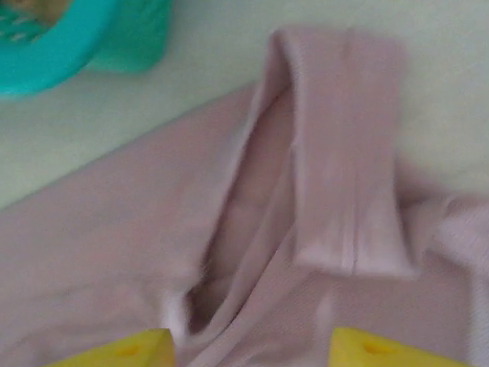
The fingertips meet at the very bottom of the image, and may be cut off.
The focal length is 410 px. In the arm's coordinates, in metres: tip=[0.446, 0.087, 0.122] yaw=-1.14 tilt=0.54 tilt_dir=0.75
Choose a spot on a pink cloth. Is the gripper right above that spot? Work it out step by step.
Pink cloth: pixel (261, 225)
Spot straight below the gripper: (290, 278)
Offset right in the picture ≈ -0.013 m
Offset up in the picture ≈ 0.026 m
Picture right, in the arm's axes = (cos(yaw), sin(yaw)) = (cos(-1.14), sin(-1.14)) = (0.418, -0.909)
Picture up, in the arm's axes = (-sin(yaw), cos(yaw)) = (0.909, 0.418)
Move = offset right * picture right + offset up * picture up = -0.013 * (0.418, -0.909) + 0.026 * (0.909, 0.418) = (0.018, 0.023) m
Target = tip + move = (0.446, 0.087) + (0.018, 0.023) = (0.464, 0.110) m
Distance to move = sqrt(0.018^2 + 0.023^2) = 0.029 m
Lined up (within 0.02 m)? 0.029 >= 0.02, so no
